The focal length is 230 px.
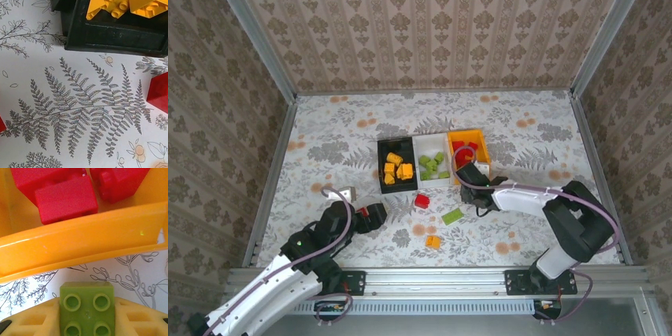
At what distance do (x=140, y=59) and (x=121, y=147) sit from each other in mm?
105

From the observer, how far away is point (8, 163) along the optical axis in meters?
0.177

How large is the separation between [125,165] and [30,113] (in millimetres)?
106

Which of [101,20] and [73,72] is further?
[101,20]

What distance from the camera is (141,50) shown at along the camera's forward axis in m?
0.230

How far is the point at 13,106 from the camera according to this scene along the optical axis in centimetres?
19.0

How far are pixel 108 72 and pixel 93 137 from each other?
0.234 feet

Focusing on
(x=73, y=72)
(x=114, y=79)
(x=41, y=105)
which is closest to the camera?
(x=41, y=105)

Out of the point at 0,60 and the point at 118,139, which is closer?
the point at 0,60

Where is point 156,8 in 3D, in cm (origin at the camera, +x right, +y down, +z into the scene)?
(7.6, -7.9, 23.5)

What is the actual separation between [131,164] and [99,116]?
0.189ft

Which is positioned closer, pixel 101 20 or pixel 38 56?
pixel 38 56

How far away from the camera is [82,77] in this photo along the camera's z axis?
0.744 feet

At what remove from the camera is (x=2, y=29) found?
0.667 feet

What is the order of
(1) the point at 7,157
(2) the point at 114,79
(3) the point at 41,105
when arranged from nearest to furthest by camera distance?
1. (1) the point at 7,157
2. (3) the point at 41,105
3. (2) the point at 114,79

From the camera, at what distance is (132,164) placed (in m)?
0.226

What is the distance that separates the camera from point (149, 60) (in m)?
0.274

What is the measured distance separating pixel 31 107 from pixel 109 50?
3.49 inches

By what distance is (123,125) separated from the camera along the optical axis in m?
0.233

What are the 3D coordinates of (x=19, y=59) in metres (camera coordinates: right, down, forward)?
(-0.057, -0.022, 0.203)

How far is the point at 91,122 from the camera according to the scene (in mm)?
218

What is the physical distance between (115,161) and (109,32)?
0.122 meters

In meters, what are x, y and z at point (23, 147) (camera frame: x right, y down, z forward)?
(-0.049, 0.052, 0.185)
